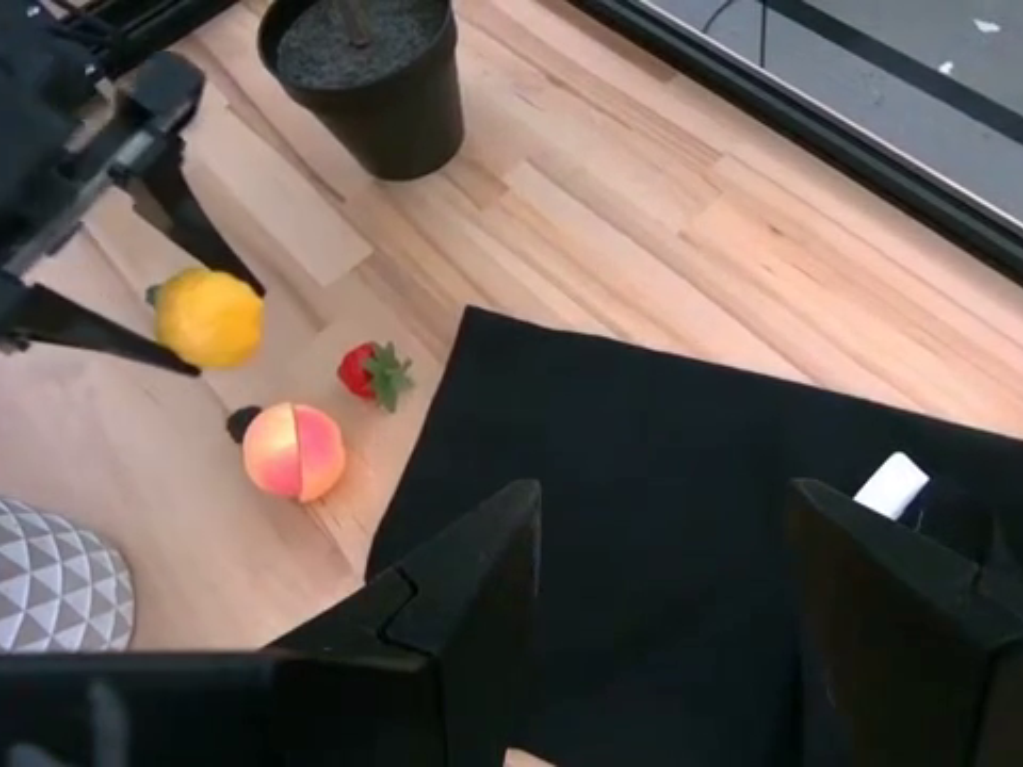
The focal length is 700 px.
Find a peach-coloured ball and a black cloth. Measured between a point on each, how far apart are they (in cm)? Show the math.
Peach-coloured ball: pixel (295, 439), depth ≈ 36.1 cm
Black cloth: pixel (663, 439), depth ≈ 38.8 cm
Difference across the image ≈ 19.4 cm
Depth difference = 38.8 − 36.1 = 2.7 cm
Straight-line distance = √(difference across the image² + depth difference²) = √(19.4² + 2.7²) = 19.6 cm
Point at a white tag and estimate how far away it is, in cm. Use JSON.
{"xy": [900, 480], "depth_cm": 36.3}
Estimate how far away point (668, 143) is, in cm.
48.3
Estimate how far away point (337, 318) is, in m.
0.447
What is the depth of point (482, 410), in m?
0.405
